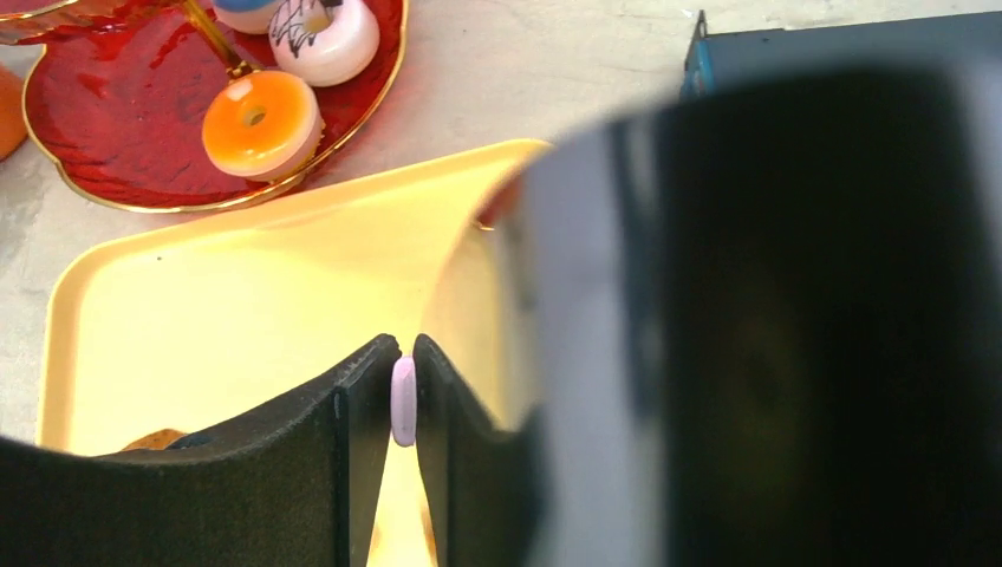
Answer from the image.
Is the orange donut at (262,126) slimmer than 2 in?
1: No
2: Yes
-> 1
which way does the orange donut at (262,126) move in the image to get to the white donut at (325,38), up or down?
1: up
2: down
-> 1
